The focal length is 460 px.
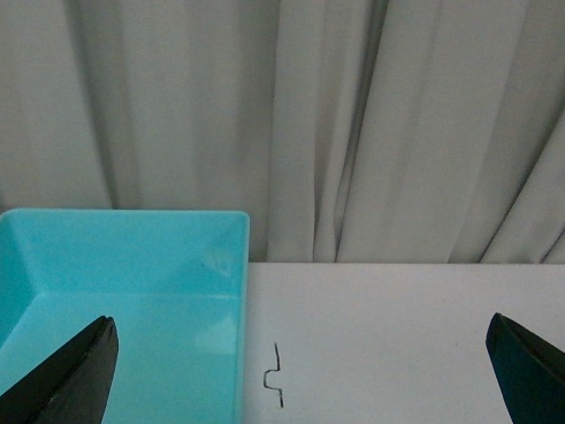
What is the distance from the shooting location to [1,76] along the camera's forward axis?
41.3 centimetres

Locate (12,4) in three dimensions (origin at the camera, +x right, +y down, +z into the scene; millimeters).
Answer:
(-225, -173, 370)

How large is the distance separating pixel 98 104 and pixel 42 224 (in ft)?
0.430

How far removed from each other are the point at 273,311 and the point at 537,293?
29.9cm

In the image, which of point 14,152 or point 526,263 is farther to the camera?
point 526,263

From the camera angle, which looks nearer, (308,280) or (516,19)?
(516,19)

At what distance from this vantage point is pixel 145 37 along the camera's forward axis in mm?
395

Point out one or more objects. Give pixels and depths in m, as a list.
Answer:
- blue bin (151, 286): 0.482 m

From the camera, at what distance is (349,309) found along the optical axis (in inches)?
19.12

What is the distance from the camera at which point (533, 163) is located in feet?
1.644

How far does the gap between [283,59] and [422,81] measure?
128 millimetres

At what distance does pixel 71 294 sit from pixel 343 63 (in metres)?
0.363

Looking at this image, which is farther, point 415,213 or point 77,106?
point 415,213

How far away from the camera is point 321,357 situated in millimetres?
425

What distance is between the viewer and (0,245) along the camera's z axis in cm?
41.8

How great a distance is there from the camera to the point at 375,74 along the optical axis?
425mm

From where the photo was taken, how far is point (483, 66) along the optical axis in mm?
419

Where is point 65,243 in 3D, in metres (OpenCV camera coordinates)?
(-0.221, 0.032, 0.453)
